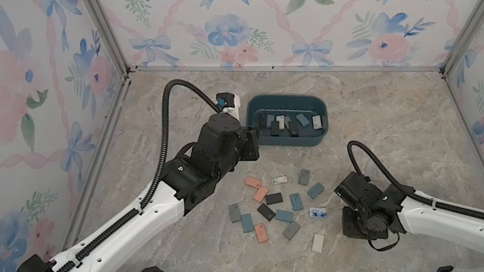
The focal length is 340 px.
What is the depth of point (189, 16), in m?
1.094
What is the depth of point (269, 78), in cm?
120.0
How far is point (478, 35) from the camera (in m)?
1.094
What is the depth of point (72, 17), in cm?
95.2
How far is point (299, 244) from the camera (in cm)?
84.5
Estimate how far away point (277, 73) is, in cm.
121.7
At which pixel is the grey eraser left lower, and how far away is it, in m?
(234, 212), 0.898 m
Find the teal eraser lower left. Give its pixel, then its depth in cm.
(248, 227), 86.9 cm
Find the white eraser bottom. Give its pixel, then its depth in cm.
(318, 241), 84.5 cm
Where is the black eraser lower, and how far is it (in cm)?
(267, 212), 89.3 cm
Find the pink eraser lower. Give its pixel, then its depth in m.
(260, 194), 0.925 m
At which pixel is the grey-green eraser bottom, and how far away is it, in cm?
(292, 227), 87.0 cm
